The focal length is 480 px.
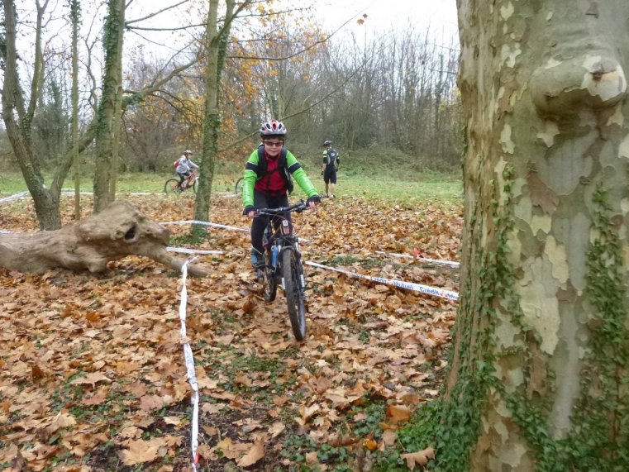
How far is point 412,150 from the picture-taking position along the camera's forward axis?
136 ft

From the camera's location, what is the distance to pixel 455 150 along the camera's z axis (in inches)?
1495

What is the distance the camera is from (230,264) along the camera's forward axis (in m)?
7.79

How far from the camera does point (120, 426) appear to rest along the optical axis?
11.2ft

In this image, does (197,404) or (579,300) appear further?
(197,404)

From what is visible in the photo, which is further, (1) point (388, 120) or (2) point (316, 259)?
(1) point (388, 120)

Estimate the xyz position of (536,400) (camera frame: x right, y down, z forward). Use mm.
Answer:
(859, 638, 1869)

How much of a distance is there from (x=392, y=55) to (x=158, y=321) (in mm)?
40835

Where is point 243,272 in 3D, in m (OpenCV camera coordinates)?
(-1.06, 0.54, 7.24)

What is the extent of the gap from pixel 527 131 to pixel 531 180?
0.18 meters

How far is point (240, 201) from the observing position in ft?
58.4

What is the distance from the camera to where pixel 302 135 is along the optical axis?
42.2 meters

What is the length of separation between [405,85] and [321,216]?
106 feet

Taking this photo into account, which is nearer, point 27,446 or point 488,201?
point 488,201

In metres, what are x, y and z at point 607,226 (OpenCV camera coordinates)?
(1.03, -0.03, 1.69)

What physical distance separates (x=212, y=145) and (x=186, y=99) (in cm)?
698

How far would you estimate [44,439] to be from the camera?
3.32 metres

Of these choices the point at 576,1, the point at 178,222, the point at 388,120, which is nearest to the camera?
the point at 576,1

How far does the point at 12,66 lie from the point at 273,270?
9.74m

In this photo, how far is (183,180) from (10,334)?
661 inches

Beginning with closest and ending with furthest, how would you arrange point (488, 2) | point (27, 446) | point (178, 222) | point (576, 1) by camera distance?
point (576, 1)
point (488, 2)
point (27, 446)
point (178, 222)

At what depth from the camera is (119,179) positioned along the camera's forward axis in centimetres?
3142

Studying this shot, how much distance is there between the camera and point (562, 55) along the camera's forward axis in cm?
164
